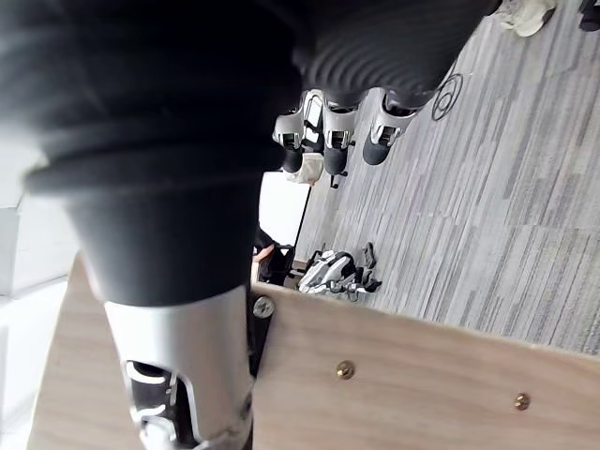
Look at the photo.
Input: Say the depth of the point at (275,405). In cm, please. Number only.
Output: 12.2
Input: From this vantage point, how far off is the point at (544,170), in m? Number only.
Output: 0.850
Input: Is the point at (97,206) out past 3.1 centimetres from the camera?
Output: Yes
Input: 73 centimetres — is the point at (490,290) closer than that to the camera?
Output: No
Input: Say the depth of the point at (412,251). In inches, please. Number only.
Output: 56.5
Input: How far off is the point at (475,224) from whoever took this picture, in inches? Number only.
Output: 42.0
